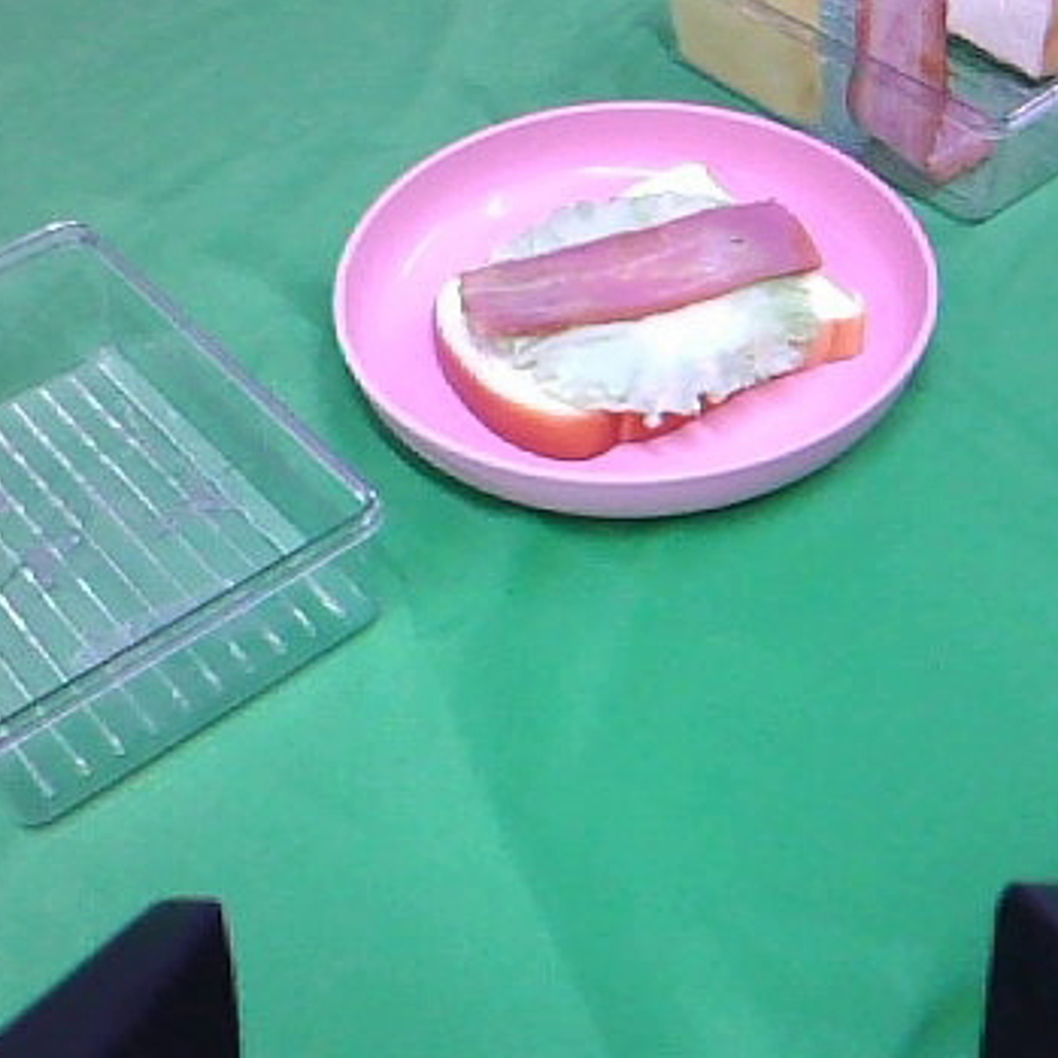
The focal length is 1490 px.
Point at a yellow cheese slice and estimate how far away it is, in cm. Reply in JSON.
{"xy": [741, 46], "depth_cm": 63.2}
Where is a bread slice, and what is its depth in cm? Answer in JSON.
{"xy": [1038, 4], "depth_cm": 62.7}
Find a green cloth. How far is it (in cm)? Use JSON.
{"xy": [613, 865], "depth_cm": 40.7}
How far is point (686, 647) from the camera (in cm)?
45.5
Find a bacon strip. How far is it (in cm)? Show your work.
Pixel: (659, 268)
Opposite edges: (468, 315), (806, 229)
Span in pixels = √((806 - 468)² + (315 - 229)²) = 349 px
Actual span ≈ 12.6 cm
Distance = focal length · actual span / span in pixels = 1490 · 12.6 / 349 = 53.8 cm
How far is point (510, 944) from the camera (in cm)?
39.3
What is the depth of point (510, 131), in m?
0.58
